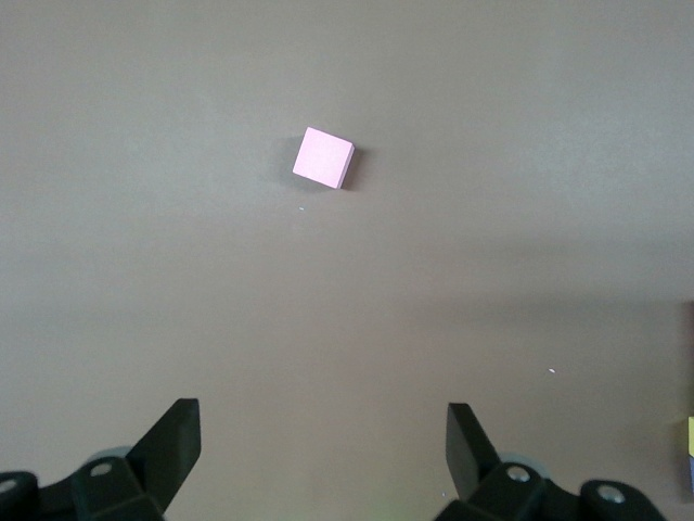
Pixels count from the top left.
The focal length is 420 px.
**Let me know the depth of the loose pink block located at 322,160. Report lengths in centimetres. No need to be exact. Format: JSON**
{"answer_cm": 53}

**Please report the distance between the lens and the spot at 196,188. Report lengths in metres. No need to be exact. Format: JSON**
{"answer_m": 0.61}

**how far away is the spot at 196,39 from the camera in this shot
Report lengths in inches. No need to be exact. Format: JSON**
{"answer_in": 23}

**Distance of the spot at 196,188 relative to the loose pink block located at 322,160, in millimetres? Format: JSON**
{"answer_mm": 204}

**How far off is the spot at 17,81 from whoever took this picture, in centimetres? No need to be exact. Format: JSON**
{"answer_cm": 60}

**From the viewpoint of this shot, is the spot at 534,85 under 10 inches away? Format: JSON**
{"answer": false}

